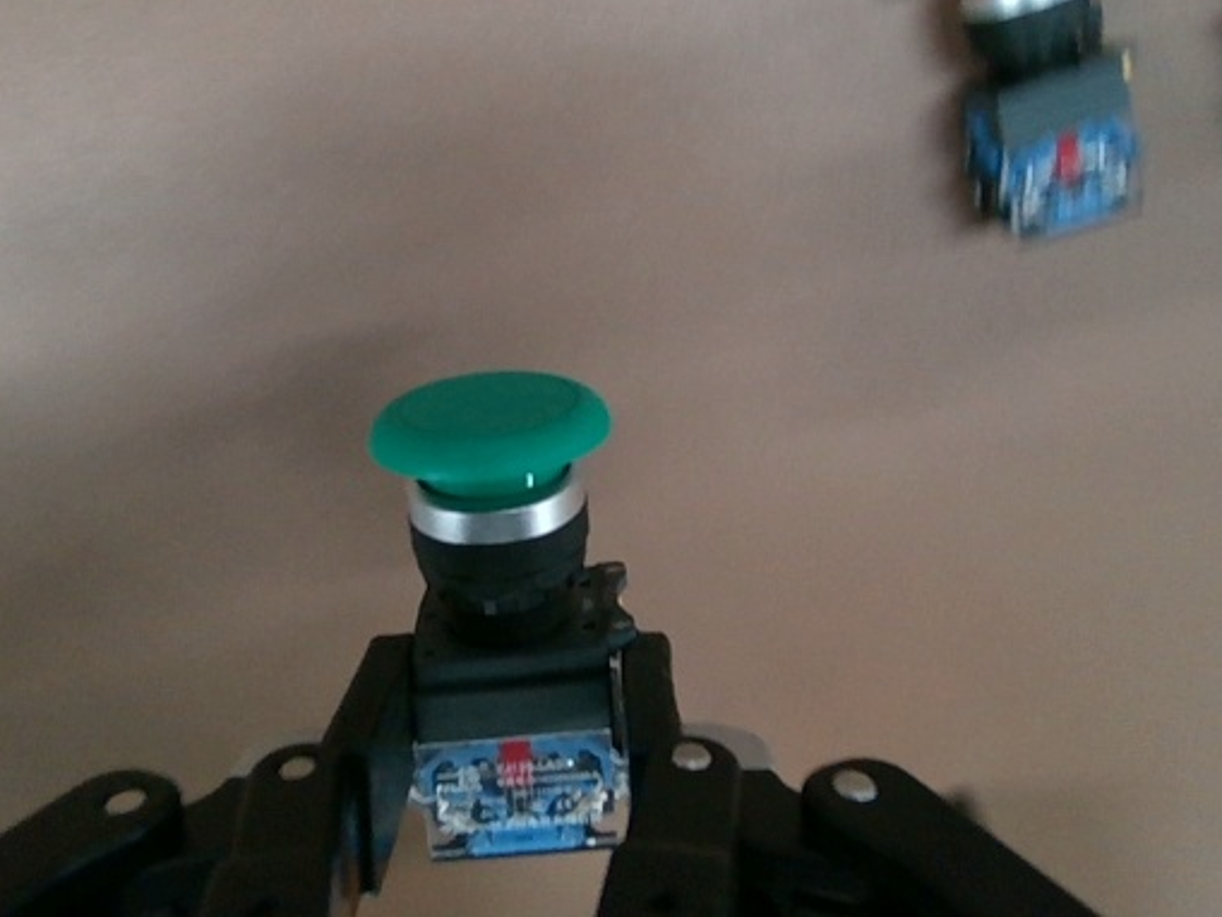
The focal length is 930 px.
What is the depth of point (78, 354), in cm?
29.7
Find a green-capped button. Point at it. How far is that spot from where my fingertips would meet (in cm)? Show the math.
Where the fingertips would meet: at (516, 683), depth ≈ 16.4 cm
Green-capped button: at (478, 435), depth ≈ 14.5 cm
Ahead = object depth − fingertip depth = 14.5 − 16.4 = -1.9 cm
Right of the fingertips ≈ -0.4 cm
Down from the fingertips ≈ -4.6 cm
Straight-line distance = √(ahead² + right² + down²) = √((-1.9)² + (-0.4)² + (-4.6)²) = 5.0 cm
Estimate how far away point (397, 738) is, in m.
0.142
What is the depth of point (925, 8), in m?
0.250
